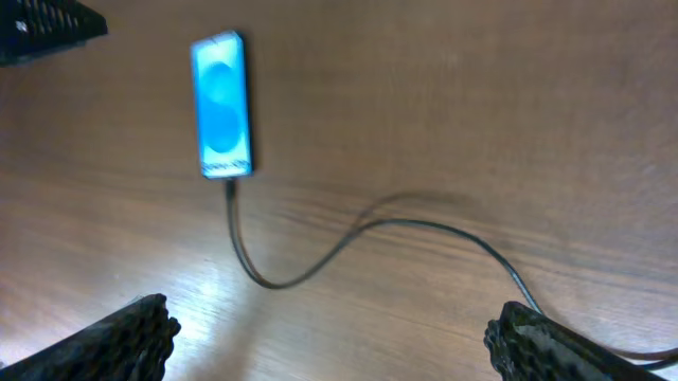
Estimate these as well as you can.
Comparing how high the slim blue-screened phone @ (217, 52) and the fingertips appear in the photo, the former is higher.
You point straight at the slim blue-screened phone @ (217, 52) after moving 13.8 centimetres left and 5.2 centimetres up.
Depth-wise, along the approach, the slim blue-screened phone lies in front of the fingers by 34.9 centimetres.
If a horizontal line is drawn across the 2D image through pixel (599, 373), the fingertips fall above it.
